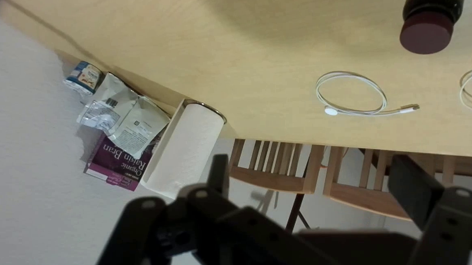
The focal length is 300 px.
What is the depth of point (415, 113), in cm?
55.1
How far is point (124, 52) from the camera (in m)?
0.742
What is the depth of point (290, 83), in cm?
60.5
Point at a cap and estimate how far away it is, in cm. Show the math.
Pixel: (426, 35)
Endpoints: (421, 53), (432, 11)
Size in the image = √((432 − 421)² + (53 − 11)²) = 43 px
True size ≈ 3.9 cm
Depth = focal length × true size / size in the image = 300 × 3.9 / 43 = 27.2 cm
